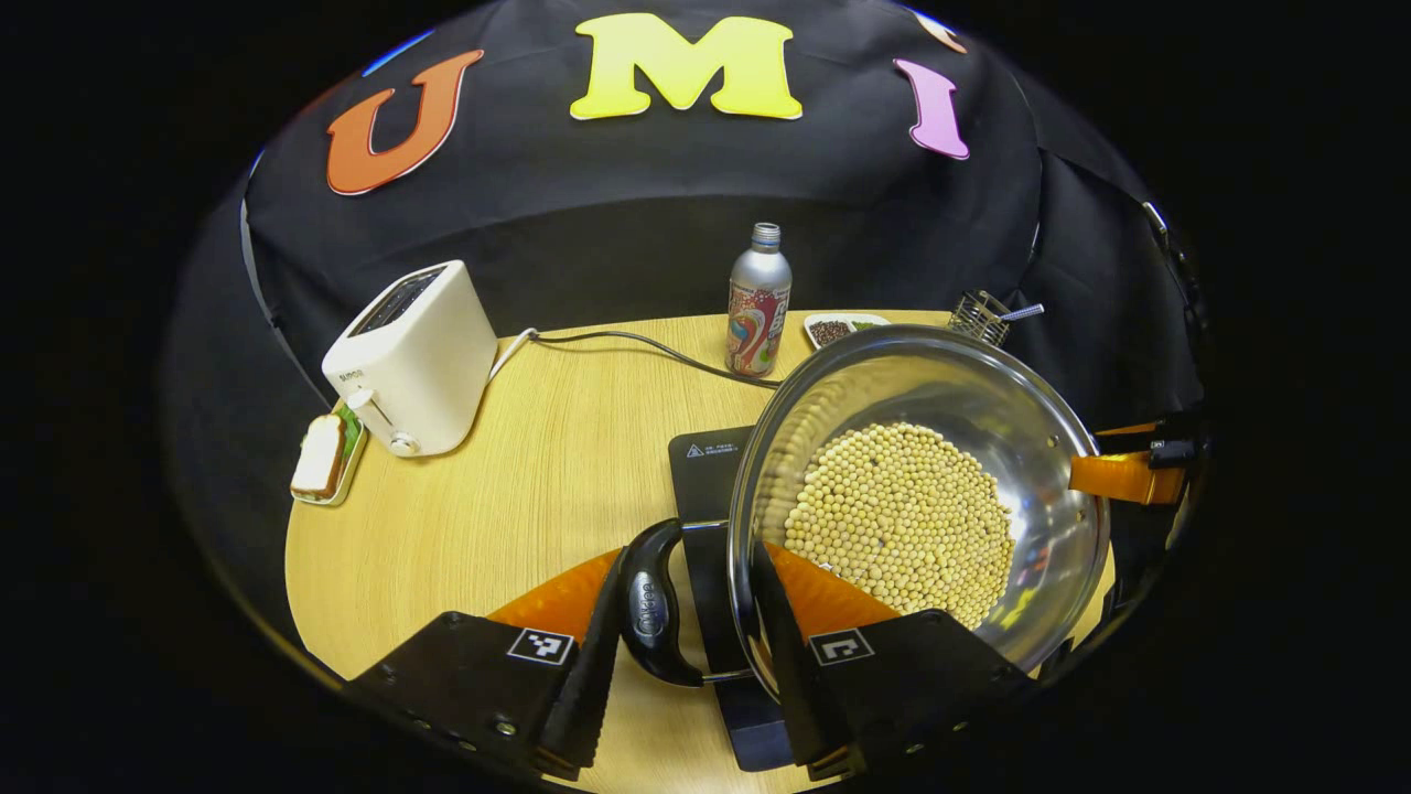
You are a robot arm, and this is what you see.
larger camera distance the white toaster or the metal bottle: the metal bottle
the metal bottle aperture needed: 2.1 in
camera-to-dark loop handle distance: 4.0 in
